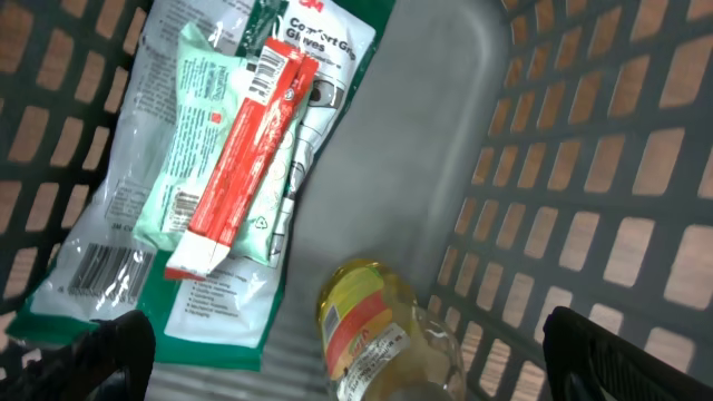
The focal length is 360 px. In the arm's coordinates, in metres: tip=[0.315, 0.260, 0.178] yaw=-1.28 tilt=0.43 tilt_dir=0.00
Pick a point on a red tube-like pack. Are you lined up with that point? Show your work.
Red tube-like pack: pixel (285, 70)
Spot straight below the gripper: (326, 238)
Error right in the picture ≈ -0.027 m
Error up in the picture ≈ 0.104 m
Picture right, in the arm's axes = (cos(yaw), sin(yaw)) = (cos(-1.28), sin(-1.28)) = (0.287, -0.958)
Picture up, in the arm's axes = (-sin(yaw), cos(yaw)) = (0.958, 0.287)
Move = error right × picture right + error up × picture up = -0.027 × (0.287, -0.958) + 0.104 × (0.958, 0.287) = (0.092, 0.056) m
Target = tip + move = (0.315, 0.260) + (0.092, 0.056) = (0.407, 0.316) m
Length of the move = √(0.092² + 0.056²) = 0.108 m
Lined up (within 0.02 m)? 0.108 ≥ 0.02, so no
